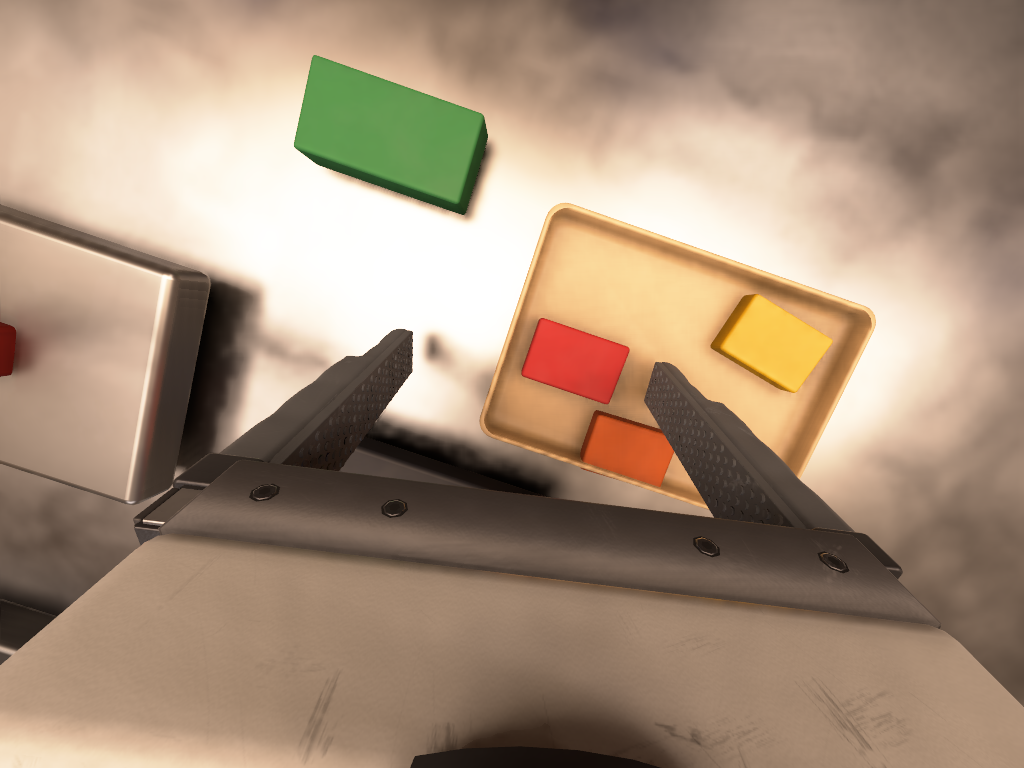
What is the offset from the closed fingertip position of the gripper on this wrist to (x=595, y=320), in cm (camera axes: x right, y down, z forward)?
(3.7, -2.6, 0.8)

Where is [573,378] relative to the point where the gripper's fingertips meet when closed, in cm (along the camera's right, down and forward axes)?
(2.3, 0.6, 0.2)

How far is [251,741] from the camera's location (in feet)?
0.127

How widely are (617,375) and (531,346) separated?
0.050 m

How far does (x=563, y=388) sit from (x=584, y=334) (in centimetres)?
3.1

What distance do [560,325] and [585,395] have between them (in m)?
0.041

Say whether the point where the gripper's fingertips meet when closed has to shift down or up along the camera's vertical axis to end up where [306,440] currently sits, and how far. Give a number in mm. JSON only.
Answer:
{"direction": "down", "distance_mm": 25}

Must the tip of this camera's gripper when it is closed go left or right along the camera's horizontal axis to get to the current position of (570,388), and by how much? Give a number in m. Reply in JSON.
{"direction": "right", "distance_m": 0.022}

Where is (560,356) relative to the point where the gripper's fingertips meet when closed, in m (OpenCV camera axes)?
(0.016, -0.005, 0.000)

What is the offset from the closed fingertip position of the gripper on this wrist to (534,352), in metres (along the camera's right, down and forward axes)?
(0.002, -0.008, 0.000)

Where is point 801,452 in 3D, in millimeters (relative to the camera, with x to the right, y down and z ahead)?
(162, 38, 214)

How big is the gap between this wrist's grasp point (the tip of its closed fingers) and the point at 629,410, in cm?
6.5

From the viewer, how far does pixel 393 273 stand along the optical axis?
8.98 inches

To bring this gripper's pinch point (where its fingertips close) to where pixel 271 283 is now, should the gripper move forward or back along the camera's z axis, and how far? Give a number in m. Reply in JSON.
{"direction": "forward", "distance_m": 0.023}

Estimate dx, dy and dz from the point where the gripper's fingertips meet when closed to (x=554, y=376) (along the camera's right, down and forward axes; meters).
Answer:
(0.013, 0.005, 0.002)

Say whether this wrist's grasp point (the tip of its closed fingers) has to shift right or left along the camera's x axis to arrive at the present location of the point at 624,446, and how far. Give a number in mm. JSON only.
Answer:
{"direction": "right", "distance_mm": 53}

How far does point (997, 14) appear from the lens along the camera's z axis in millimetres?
197

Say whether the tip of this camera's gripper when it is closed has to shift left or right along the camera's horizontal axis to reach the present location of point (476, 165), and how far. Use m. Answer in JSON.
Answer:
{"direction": "left", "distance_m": 0.030}

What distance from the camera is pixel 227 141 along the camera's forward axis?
0.219 m

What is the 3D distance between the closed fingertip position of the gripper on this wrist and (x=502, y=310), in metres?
0.044
